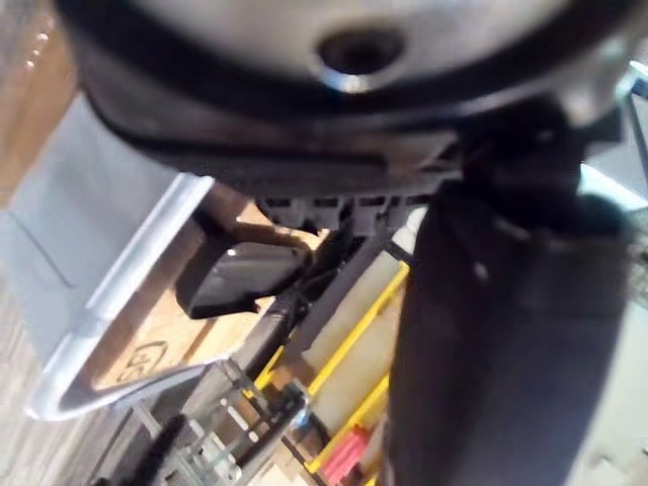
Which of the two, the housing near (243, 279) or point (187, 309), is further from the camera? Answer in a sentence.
Given the housing near (243, 279) and point (187, 309), the farther one from the lens is the housing near (243, 279).
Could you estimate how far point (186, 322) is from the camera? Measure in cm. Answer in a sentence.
Seen from the camera, point (186, 322) lies at a depth of 51.1cm.
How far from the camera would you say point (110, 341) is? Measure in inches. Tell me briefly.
In this image, the depth of point (110, 341) is roughly 17.2in.
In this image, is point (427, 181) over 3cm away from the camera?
yes
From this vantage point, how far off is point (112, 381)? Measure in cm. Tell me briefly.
The range from the camera to point (112, 381) is 46.1cm.
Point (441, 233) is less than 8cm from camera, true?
yes
